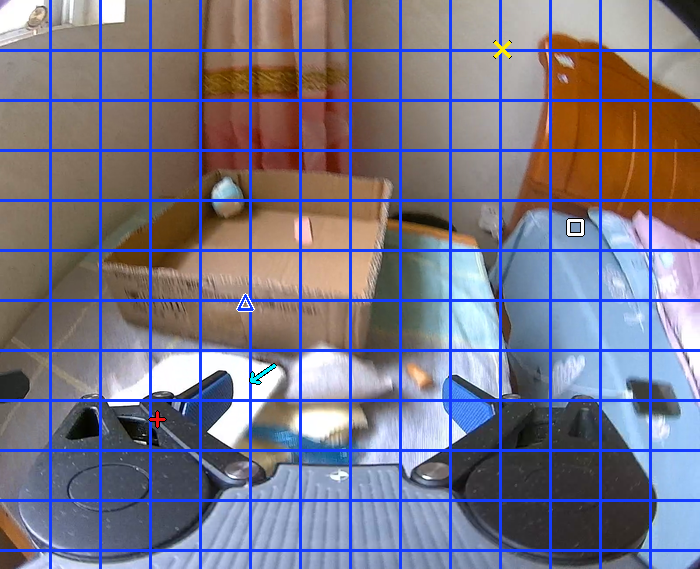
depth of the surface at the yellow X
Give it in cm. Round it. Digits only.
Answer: 71
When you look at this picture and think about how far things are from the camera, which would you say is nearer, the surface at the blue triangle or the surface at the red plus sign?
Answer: surface at the red plus sign
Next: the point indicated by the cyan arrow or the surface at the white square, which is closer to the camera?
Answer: point indicated by the cyan arrow
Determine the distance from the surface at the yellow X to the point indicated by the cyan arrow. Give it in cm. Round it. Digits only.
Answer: 115
